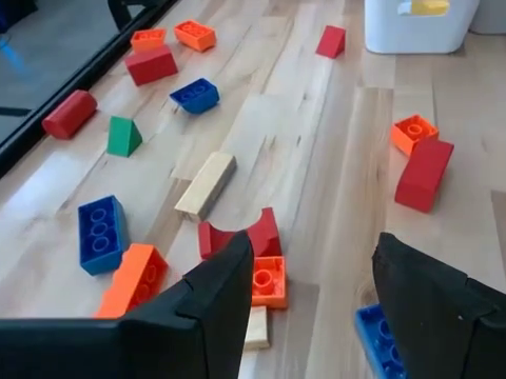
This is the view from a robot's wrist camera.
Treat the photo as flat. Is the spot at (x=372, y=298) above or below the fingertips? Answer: The spot at (x=372, y=298) appears below the fingertips in the photo.
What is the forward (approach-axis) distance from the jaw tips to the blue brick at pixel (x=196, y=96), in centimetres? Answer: About 31.5 cm.
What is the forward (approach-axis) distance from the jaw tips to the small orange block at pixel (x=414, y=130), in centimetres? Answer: About 23.3 cm.
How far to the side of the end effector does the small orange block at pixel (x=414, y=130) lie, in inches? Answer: About 4.7 in to the right.
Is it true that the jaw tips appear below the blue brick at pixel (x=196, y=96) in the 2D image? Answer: Yes.
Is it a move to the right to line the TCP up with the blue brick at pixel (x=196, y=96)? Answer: No
